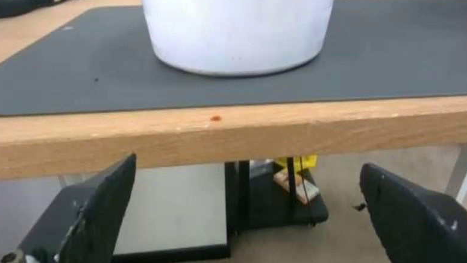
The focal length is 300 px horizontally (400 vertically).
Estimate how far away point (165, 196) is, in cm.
105.4
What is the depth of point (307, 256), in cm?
113.5
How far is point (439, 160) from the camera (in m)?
1.59
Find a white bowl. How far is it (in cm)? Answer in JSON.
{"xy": [225, 14], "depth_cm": 23.6}
